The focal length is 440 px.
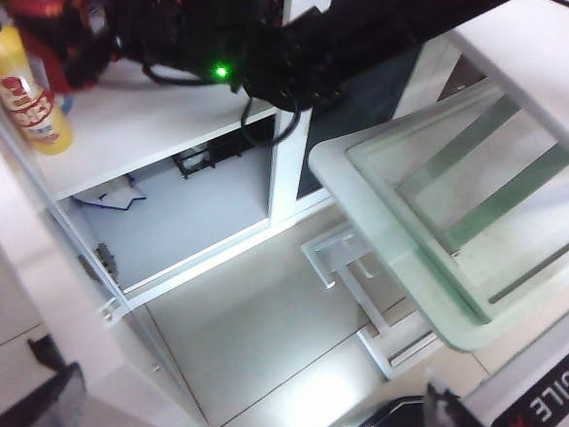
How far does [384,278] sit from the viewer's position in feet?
3.835

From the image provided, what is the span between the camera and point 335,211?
1.272m

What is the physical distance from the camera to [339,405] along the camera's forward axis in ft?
3.344

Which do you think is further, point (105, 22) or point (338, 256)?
point (338, 256)

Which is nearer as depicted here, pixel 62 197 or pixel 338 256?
pixel 62 197

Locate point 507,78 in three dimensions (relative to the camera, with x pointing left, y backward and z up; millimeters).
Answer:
(-218, -426, 132)

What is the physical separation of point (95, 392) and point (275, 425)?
91.6 centimetres

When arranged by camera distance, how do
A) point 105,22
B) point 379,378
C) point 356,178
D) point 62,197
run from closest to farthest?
point 105,22 → point 62,197 → point 356,178 → point 379,378

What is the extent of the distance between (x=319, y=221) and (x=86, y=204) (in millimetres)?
610

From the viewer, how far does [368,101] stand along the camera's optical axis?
0.916 m

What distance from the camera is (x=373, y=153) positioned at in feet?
2.845

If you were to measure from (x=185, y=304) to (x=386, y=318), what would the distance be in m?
0.507

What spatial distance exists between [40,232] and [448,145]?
2.325ft

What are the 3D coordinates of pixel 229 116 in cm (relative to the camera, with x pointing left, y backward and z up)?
(9.4, -75.7, 16.7)

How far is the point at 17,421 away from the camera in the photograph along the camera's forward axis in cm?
7.8

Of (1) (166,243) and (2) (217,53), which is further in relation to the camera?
(1) (166,243)

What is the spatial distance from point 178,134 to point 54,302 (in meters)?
0.578

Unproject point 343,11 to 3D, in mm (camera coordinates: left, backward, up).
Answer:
(-45, -339, 156)

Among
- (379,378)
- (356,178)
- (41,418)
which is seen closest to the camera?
(41,418)

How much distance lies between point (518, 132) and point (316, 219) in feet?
1.840

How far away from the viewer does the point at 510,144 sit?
2.911ft

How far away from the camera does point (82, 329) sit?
17.6 centimetres

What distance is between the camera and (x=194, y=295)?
1.124 metres
